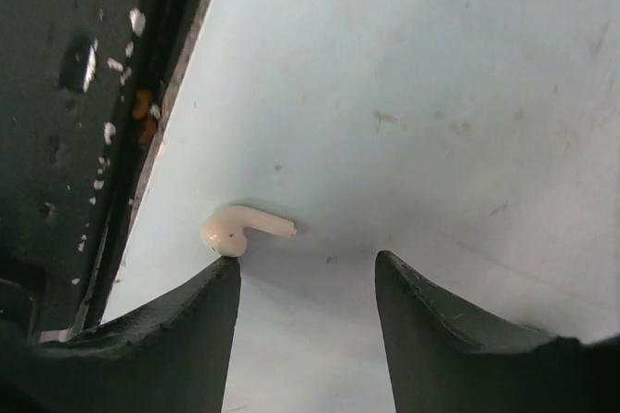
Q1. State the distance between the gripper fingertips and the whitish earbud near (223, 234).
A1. 31 mm

